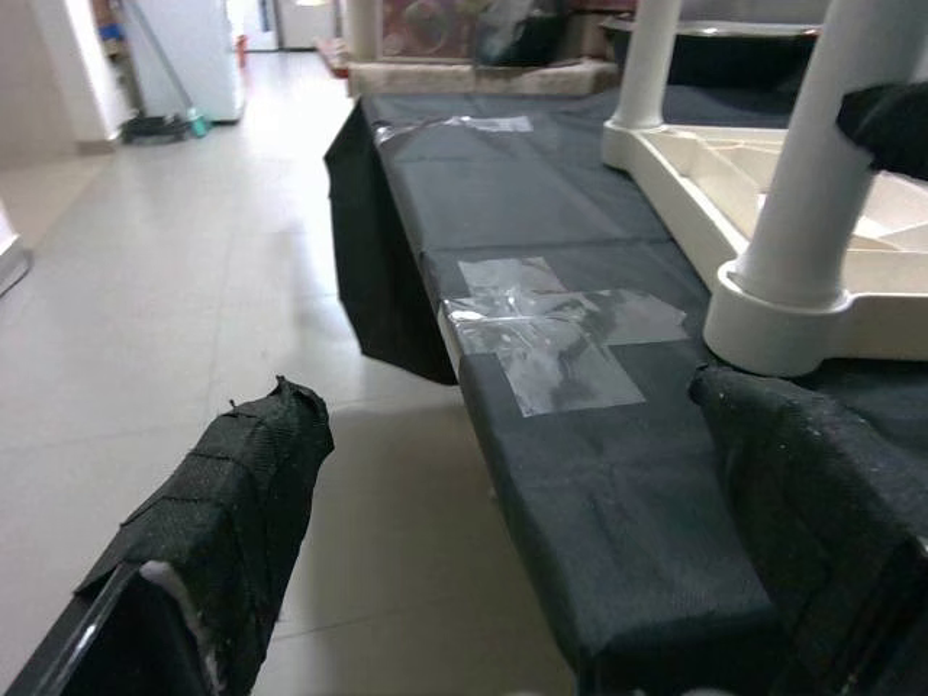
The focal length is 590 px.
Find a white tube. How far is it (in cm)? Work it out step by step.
Location: (645, 71)
Edges: (626, 60), (669, 67)
Apparent span = √((669 − 626)² + (67 − 60)²) = 44 px
Real span ≈ 3.9 cm
Distance = focal length × real span / apparent span = 590 × 3.9 / 44 = 52.3 cm
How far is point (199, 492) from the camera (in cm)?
6.8
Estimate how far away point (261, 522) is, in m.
0.074
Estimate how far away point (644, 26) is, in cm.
51.5
